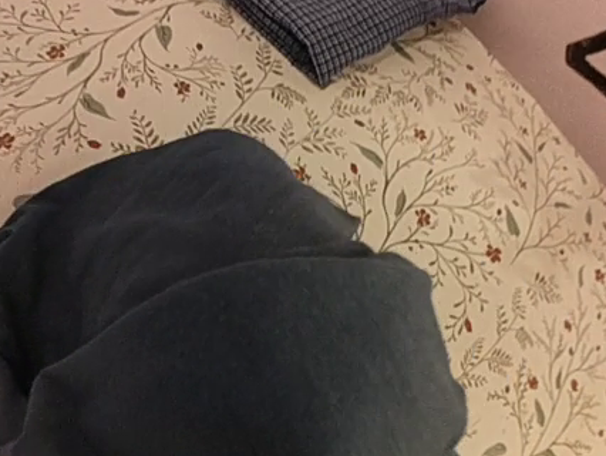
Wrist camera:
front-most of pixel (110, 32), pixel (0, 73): Pixel (0, 73).
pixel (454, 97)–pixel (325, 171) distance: 205 mm.
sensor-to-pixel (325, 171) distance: 367 mm.
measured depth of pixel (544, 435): 332 mm.
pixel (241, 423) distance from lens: 76 mm.
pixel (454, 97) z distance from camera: 481 mm.
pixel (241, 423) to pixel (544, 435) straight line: 353 mm.
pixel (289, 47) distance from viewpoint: 405 mm.
